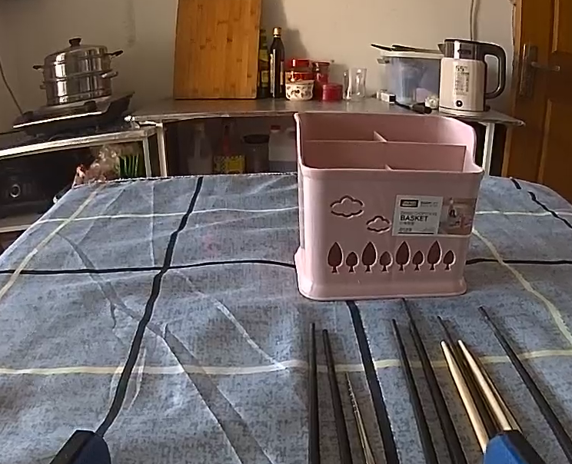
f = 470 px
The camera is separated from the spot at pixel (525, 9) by 1.31 meters.
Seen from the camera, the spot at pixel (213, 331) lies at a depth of 0.34 meters.
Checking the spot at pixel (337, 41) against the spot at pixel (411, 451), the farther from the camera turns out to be the spot at pixel (337, 41).
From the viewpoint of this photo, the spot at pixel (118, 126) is 1.36 meters away.
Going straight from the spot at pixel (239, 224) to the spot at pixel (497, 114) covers 1.20 meters.
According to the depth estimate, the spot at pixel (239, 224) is 0.53 meters from the camera.
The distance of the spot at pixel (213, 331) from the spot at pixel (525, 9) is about 1.53 meters.
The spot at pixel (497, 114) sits 1.40 meters from the camera.
